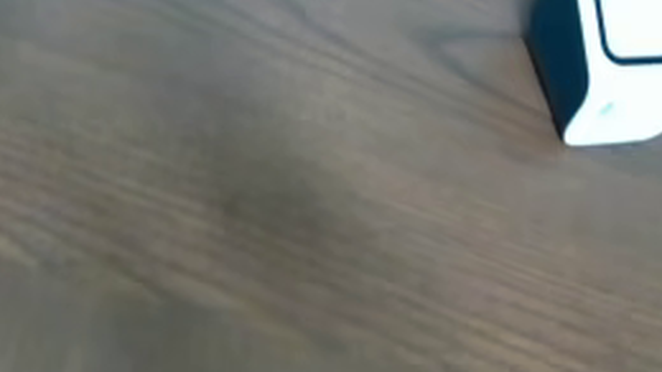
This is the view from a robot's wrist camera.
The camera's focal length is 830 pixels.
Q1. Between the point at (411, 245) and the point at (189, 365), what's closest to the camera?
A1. It looks like the point at (189, 365) is nearer.

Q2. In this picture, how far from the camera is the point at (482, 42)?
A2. About 62.4 cm.

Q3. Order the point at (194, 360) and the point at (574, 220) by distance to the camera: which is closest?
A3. I'd say the point at (194, 360).

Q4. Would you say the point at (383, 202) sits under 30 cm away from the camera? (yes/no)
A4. no

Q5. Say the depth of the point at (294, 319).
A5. I'd estimate 47.7 cm.

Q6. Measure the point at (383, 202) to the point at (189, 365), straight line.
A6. Around 16.6 cm, point to point.

